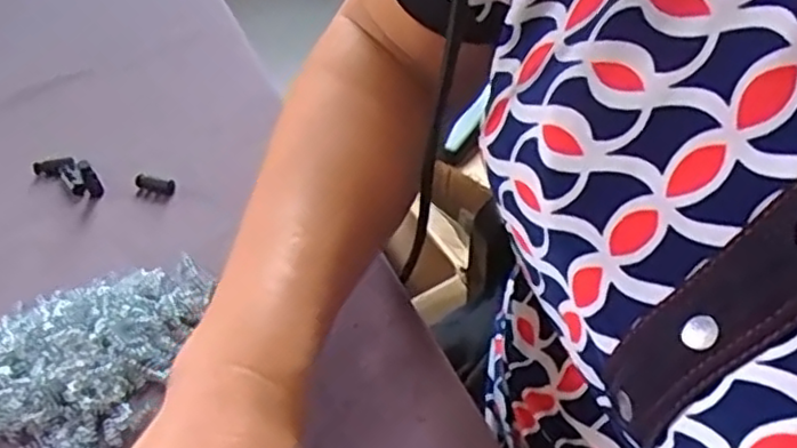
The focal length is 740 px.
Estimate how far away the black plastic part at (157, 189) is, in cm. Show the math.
Endpoints: (134, 182), (175, 190)
Real size ~ 2.6 cm
Apparent size = sqrt((175 - 134)**2 + (190 - 182)**2) = 42 px
Distance from the camera = focal length * real size / apparent size = 740 * 2.6 / 42 = 45.8 cm
